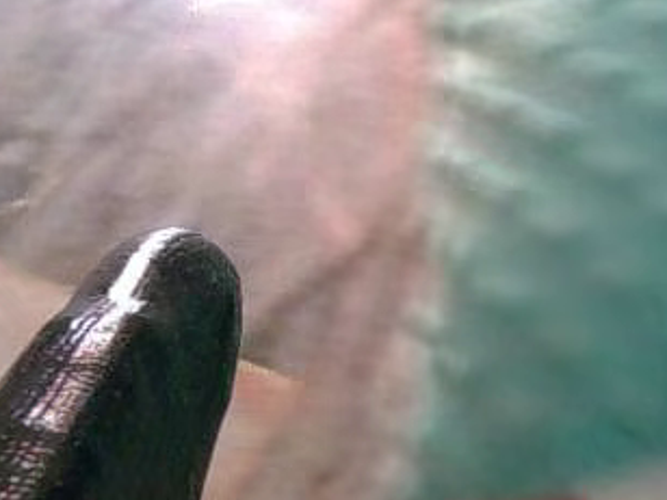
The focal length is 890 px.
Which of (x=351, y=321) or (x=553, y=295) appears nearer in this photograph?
(x=553, y=295)

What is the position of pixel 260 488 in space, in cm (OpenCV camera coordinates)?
(-5.1, 17.4, 66.0)

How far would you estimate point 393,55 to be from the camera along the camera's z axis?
93.0 centimetres

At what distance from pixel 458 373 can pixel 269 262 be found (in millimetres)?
594

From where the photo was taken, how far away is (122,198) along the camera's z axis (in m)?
0.863

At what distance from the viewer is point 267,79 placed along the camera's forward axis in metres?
0.931

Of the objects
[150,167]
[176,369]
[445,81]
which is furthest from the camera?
[150,167]

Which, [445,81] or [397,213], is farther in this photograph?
[397,213]

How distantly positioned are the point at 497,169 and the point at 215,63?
2.558ft

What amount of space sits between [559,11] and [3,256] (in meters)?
0.718

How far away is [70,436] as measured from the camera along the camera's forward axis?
0.068 m

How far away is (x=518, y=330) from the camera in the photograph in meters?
0.200

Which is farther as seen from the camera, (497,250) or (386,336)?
(386,336)

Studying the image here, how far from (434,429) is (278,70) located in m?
0.769

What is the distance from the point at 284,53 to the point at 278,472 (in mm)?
475

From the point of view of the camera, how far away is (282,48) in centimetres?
95.9

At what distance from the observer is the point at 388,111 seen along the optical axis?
881mm

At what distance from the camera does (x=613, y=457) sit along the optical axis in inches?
7.66

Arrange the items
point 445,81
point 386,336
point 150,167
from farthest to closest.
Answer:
point 150,167 > point 386,336 > point 445,81

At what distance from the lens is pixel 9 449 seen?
0.218 ft

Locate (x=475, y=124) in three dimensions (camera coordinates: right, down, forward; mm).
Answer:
(38, -33, 229)

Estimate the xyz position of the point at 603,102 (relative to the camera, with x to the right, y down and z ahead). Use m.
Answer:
(0.066, -0.036, 0.207)

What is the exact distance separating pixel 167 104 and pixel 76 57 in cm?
13.7
